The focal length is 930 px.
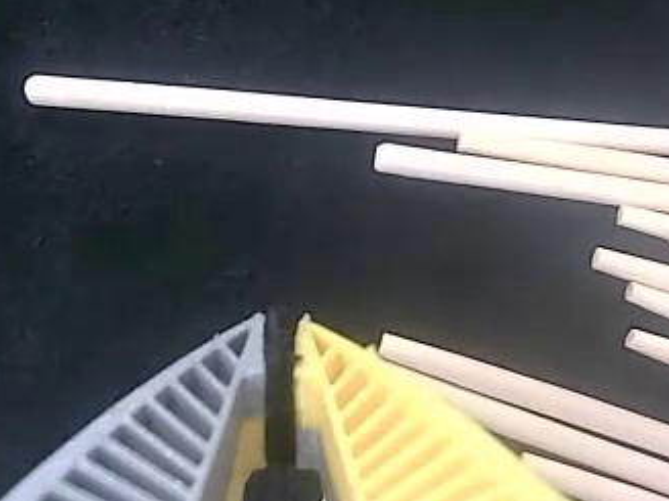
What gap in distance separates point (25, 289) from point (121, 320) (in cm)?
1.9

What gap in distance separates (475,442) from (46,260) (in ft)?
0.34

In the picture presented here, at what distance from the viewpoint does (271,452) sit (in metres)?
0.13

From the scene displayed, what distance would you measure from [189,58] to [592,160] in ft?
0.28

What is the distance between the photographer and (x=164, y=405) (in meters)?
0.12

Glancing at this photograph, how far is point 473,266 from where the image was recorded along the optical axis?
0.603 feet

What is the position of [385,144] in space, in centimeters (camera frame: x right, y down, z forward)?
(1.0, -2.2, 18.9)

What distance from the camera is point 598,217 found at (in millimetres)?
188

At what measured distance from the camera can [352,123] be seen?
0.19 metres

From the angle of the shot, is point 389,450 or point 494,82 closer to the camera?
point 389,450

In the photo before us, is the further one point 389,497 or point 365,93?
point 365,93

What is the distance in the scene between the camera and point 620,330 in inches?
7.18

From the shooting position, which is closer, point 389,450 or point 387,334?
point 389,450

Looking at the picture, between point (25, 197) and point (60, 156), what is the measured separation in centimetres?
1.0

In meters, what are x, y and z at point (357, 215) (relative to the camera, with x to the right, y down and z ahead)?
(0.004, -0.007, 0.185)

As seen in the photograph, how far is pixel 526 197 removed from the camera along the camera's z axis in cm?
18.8

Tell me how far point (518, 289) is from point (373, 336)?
0.100ft

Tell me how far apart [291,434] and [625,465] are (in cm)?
7.6

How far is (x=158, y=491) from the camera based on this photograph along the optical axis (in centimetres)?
9.9

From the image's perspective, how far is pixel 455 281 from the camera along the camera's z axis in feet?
0.60

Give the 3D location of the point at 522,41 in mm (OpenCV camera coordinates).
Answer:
(40, -45, 197)
